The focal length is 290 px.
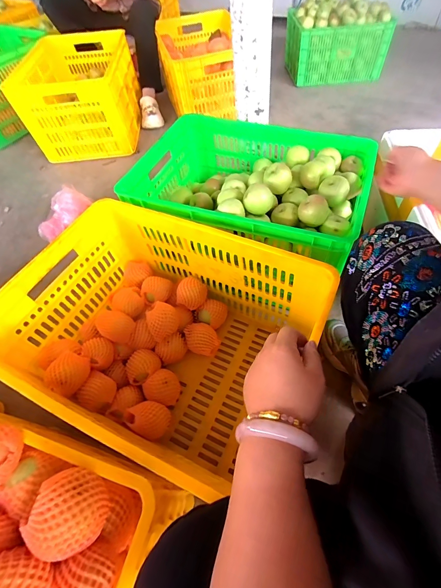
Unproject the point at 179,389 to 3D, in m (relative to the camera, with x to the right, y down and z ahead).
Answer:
(-0.098, 0.236, 0.748)

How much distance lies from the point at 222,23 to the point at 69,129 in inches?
34.37

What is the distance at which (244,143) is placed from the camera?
0.907m

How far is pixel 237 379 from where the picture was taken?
767mm

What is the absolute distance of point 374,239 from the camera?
420 millimetres

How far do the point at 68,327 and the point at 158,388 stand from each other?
0.904ft

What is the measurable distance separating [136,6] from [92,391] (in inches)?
60.35

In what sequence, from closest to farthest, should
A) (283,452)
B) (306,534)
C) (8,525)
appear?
(306,534)
(283,452)
(8,525)

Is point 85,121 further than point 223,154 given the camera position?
Yes

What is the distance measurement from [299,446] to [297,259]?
39.0 cm

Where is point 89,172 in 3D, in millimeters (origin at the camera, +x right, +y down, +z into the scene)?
(-565, -538, 1318)

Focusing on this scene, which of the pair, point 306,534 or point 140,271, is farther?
point 140,271

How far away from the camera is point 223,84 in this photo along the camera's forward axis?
4.027 feet

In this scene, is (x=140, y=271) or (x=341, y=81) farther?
(x=341, y=81)

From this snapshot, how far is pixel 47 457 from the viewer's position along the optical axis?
44.0 centimetres

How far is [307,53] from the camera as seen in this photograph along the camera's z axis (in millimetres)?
1404

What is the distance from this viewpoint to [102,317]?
75.4cm

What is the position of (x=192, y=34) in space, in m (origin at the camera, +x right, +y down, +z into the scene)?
(-0.134, -1.294, 1.423)

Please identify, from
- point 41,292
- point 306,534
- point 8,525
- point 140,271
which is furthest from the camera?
point 140,271

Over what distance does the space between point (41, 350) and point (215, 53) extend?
1243mm

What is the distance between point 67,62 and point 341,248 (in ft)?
5.299

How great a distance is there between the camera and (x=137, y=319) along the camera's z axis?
80.4 cm

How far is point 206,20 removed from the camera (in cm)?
135.6
